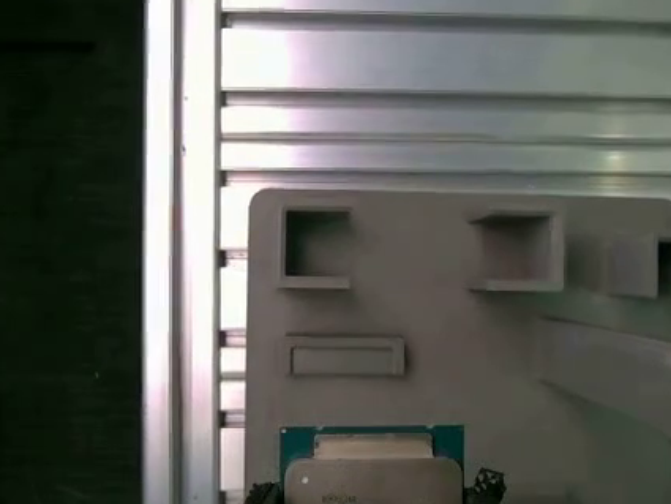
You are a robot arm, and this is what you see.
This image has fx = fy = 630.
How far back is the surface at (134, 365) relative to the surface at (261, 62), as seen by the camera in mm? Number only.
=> 814
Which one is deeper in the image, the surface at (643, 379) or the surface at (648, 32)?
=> surface at (648, 32)
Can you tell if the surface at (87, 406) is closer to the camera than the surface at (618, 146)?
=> No
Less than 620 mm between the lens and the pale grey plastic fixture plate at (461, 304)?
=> Yes
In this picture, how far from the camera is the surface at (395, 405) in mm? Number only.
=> 307
